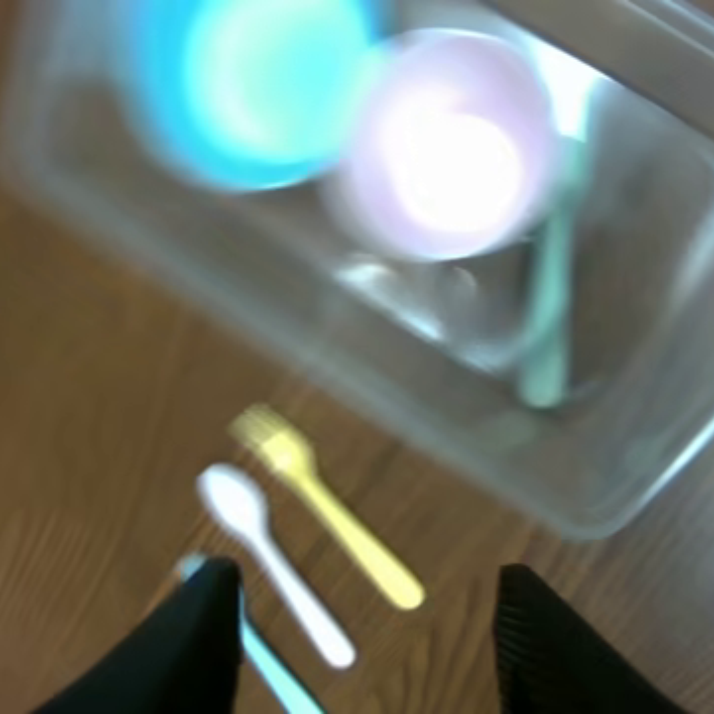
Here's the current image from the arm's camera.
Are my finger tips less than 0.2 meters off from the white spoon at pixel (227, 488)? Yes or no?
no
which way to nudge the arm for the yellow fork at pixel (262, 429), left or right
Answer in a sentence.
Relative to my fingers, the yellow fork is on my left.
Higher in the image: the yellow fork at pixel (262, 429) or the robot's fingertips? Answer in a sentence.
In the image, the yellow fork at pixel (262, 429) appears higher than the robot's fingertips.
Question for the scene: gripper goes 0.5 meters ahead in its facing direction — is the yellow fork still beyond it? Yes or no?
no
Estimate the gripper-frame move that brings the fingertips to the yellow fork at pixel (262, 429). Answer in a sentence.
Move 0.069 meters to the left, 0.143 meters down and 0.270 meters forward.
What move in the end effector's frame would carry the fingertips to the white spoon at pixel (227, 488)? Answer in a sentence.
Go 0.094 meters to the left, 0.183 meters down and 0.262 meters forward.
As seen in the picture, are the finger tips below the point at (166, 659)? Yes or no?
No.
